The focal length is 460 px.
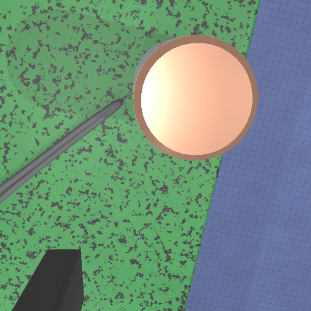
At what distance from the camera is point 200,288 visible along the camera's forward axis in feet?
3.69

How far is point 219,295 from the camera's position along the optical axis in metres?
1.13

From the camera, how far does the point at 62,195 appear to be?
0.37 meters

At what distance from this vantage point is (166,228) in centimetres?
38.3

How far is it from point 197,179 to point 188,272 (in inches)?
3.26

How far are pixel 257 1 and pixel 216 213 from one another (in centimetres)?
78.1

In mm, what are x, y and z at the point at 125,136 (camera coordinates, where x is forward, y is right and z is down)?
(364, -24, -15)

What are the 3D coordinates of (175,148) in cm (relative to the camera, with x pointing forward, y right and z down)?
(24.3, 1.0, -0.4)

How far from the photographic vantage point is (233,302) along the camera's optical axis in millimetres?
1136

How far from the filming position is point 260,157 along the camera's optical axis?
3.463 ft

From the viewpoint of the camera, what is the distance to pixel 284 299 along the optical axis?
114.1cm

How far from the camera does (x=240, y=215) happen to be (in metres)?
1.08

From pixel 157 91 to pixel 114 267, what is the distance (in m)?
0.20

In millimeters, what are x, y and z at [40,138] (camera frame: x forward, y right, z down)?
(362, -90, -13)

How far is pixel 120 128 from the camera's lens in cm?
36.3
